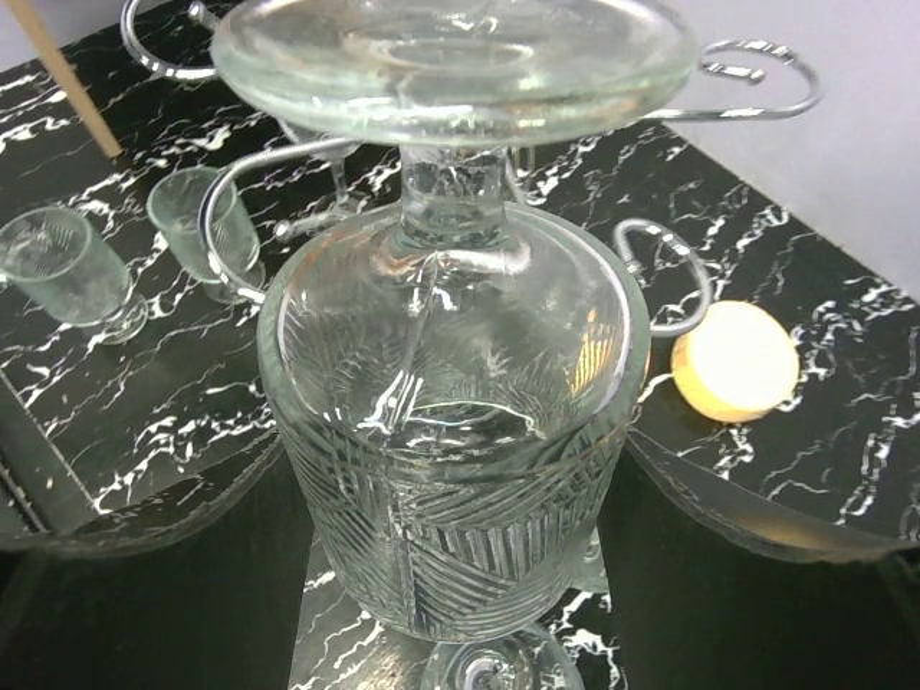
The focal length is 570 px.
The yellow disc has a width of 11 cm.
